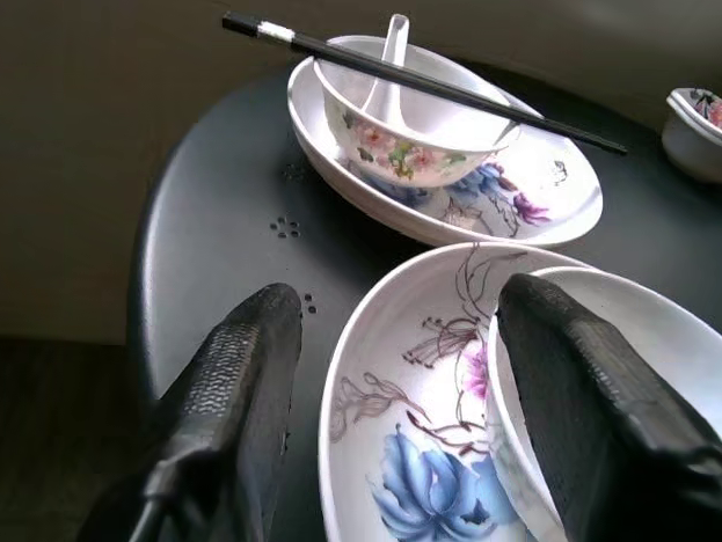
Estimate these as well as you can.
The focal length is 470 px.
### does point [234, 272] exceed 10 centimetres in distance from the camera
yes

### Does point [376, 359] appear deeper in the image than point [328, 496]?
yes

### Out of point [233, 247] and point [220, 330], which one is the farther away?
point [233, 247]

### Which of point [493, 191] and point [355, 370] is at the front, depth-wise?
point [355, 370]

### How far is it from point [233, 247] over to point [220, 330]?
15.9 centimetres

